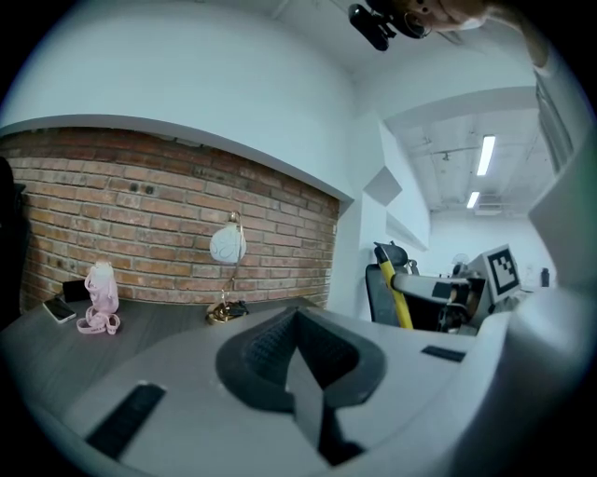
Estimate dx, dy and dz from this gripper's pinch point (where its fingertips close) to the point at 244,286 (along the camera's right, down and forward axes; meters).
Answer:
(-0.257, 0.174, 0.515)

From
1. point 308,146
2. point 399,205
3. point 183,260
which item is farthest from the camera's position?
point 399,205

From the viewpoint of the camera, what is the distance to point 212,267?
21.21 inches

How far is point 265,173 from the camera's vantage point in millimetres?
666

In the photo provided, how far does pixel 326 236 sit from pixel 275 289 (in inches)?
18.69

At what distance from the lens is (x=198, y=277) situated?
50.4 centimetres

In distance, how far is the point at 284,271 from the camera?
0.75 meters

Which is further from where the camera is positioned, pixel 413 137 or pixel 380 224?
pixel 413 137

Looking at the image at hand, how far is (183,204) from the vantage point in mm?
463

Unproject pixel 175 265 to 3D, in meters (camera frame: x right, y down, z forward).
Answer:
(-0.484, 0.109, 0.451)

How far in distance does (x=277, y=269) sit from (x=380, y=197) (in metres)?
0.92

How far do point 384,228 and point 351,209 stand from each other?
41.4 cm

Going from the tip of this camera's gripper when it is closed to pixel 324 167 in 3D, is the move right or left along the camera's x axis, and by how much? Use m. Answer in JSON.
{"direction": "right", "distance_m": 0.140}

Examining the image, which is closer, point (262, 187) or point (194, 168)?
point (194, 168)

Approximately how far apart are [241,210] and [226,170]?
19.2 cm

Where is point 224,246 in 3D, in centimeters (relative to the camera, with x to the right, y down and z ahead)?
(-24.6, 2.6, 44.2)

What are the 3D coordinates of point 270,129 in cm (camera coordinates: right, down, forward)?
(-11.7, -48.7, 52.3)

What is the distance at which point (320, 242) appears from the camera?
0.91 m

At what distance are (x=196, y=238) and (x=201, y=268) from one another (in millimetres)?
125

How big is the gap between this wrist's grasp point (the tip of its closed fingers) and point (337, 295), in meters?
0.92

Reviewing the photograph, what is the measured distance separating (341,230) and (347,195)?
0.25m

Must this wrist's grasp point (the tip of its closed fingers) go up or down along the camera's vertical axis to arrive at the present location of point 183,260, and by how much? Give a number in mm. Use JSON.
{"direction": "down", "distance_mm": 34}

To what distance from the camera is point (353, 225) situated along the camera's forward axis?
35.06 inches

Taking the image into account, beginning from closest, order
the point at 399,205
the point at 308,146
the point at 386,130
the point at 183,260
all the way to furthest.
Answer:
the point at 183,260 < the point at 308,146 < the point at 386,130 < the point at 399,205

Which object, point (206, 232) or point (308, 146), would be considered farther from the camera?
point (308, 146)

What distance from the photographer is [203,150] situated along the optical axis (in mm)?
486

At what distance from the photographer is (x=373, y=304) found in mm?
690
